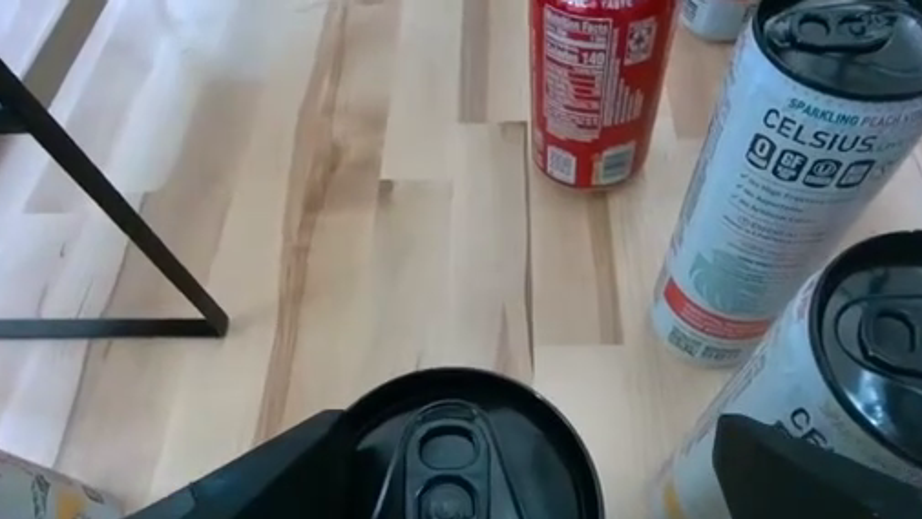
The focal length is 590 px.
Which way and how far, horizontally and vertically, to line the fingers up with the silver can at (837, 92)?
(1) 79 mm left, 62 mm down
(2) 79 mm left, 62 mm up
(3) 79 mm right, 62 mm up
(4) 79 mm right, 62 mm down
(3) 79 mm right, 62 mm up
How far is the red can at (597, 37) laterally from where the fingertips are?
(1) 39 mm left
(2) 39 mm right
(2) 39 mm right
Estimate how much forward motion is left before the fingertips draw level with the red can at (597, 37).
(1) 64 mm
(2) 107 mm
(3) 177 mm
(4) 294 mm
(3) 177 mm
Estimate how much forward motion is left before the fingertips draw level with the silver can at (837, 92).
(1) 130 mm
(2) 62 mm
(2) 62 mm
For alignment with the red can at (597, 37), how much vertical motion in the tool frame does the gripper need?
(1) 88 mm up
(2) 88 mm down
(1) 88 mm up
